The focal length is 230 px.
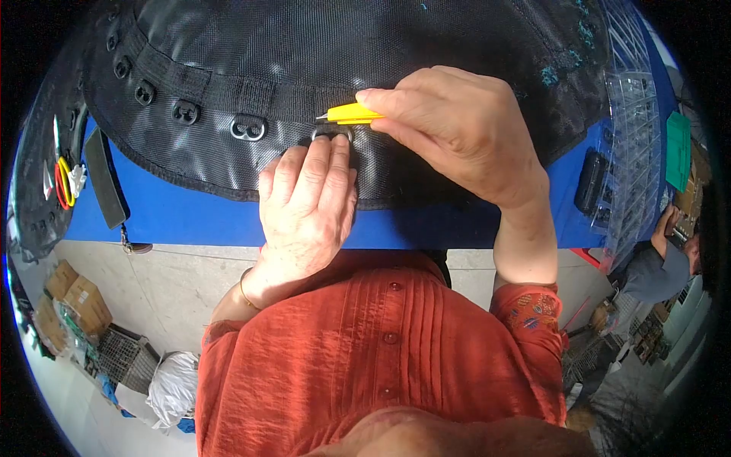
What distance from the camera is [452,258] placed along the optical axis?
121.1 centimetres

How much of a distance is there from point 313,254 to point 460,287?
4.245ft

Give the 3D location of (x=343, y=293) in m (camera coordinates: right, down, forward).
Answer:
(-0.019, 0.057, 0.236)

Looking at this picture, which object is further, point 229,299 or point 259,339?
point 229,299

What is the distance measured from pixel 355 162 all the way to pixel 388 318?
16.1 cm

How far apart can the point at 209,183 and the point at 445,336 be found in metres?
0.302

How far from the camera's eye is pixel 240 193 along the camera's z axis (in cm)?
22.3

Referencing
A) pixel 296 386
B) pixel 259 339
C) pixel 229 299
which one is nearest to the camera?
pixel 296 386

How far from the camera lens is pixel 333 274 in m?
0.334

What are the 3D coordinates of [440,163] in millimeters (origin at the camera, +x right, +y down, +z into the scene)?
(57, -54, 156)

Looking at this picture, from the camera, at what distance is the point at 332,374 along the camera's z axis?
179 millimetres

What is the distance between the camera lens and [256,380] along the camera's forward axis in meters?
0.164

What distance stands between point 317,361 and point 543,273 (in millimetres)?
276

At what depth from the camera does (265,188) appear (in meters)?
0.190

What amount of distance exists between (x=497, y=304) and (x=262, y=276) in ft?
1.023

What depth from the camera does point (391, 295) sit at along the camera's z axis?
244mm

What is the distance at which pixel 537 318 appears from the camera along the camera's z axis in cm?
21.3

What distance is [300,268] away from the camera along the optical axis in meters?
0.228

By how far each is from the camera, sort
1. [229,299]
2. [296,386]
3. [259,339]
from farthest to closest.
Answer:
[229,299] → [259,339] → [296,386]

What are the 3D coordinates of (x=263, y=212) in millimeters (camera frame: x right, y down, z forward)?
(-91, -23, 201)

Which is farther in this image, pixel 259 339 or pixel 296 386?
pixel 259 339

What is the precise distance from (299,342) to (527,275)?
271 millimetres
